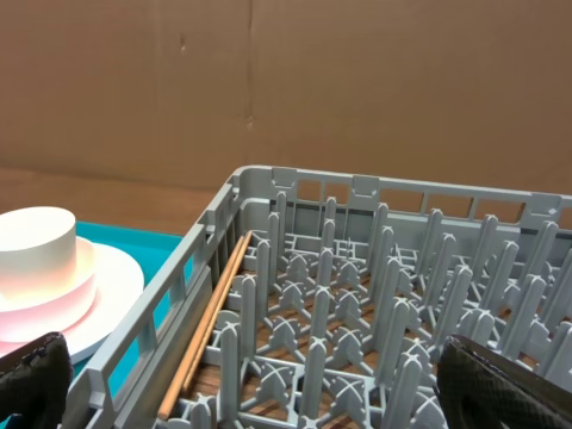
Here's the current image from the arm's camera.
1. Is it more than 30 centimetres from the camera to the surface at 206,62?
Yes.
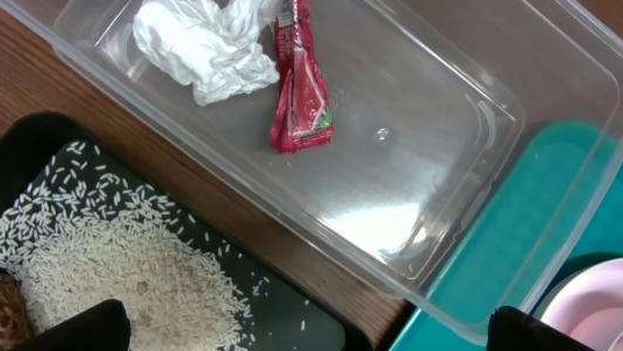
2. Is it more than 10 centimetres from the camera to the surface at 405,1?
Yes.
